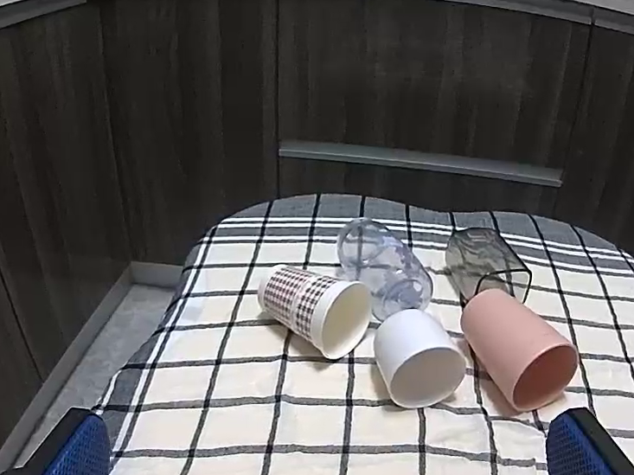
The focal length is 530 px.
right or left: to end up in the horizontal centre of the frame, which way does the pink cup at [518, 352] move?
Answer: Left.
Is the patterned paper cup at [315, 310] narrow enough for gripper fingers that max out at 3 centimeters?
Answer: No.
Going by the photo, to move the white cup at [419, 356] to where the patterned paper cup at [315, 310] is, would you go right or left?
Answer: Left.
